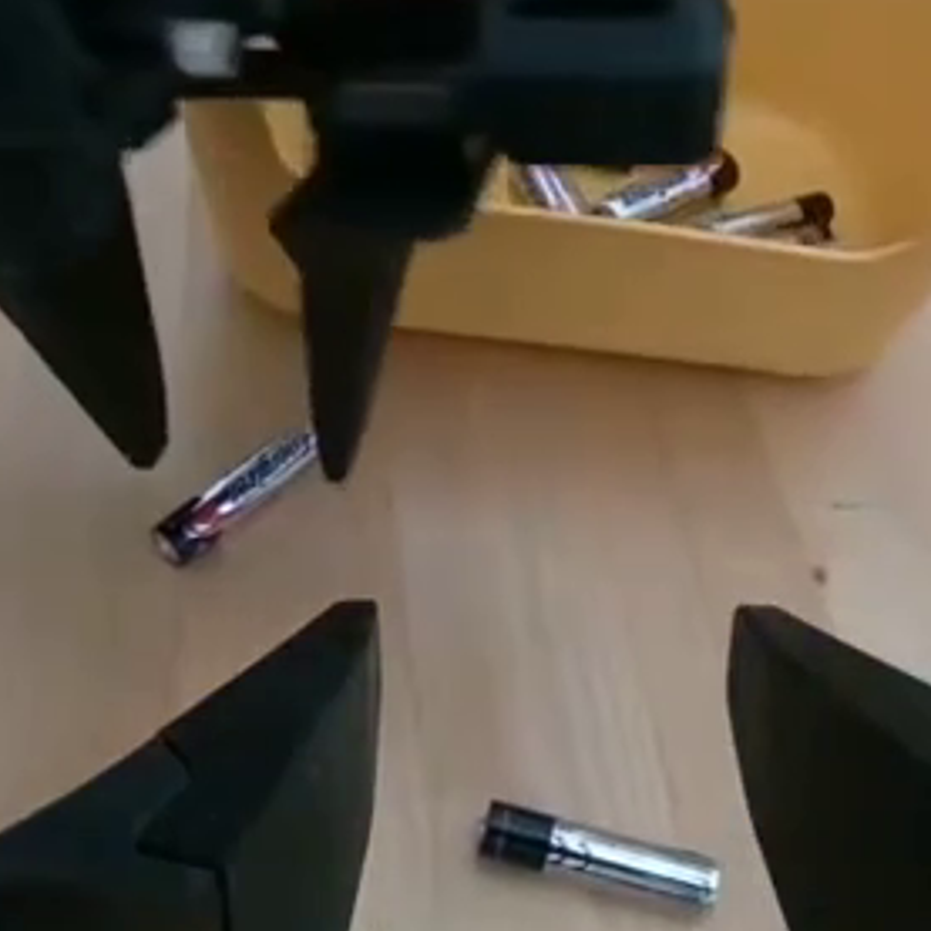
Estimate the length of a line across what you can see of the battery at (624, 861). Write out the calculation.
Real span ≈ 4.3 cm
Opposite edges: (486, 827), (718, 885)
Span in pixels = √((718 - 486)² + (885 - 827)²) = 239 px
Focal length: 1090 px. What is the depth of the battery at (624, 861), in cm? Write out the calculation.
Depth = focal length · real span / span in pixels = 1090 · 4.3 / 239 = 19.6 cm
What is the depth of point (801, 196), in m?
0.31
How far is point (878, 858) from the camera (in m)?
0.08
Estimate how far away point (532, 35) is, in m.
0.14
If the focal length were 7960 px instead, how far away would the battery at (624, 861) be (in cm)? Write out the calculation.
Depth = focal length · real span / span in pixels = 7960 · 4.3 / 239 = 143.2 cm
